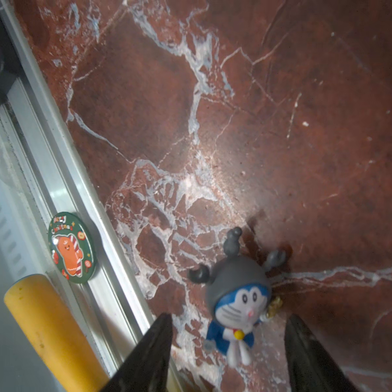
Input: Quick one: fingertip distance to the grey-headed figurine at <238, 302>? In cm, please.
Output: Roughly 1.6 cm.
